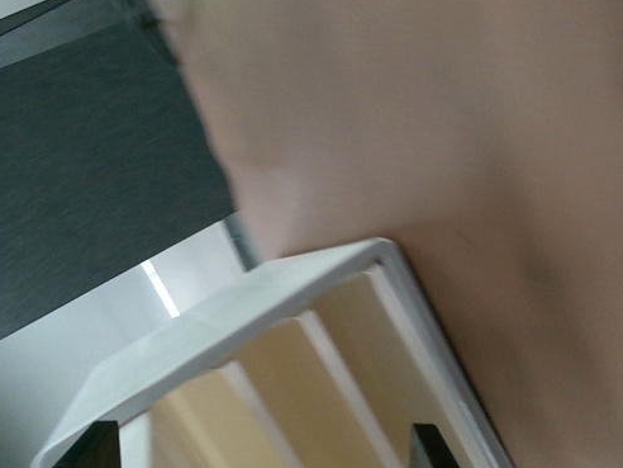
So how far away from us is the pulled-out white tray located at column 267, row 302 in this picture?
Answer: 374 mm
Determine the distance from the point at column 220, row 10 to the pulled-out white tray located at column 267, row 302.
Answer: 281 mm
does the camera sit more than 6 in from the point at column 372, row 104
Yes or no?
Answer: yes
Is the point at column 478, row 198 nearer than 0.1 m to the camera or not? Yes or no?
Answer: no
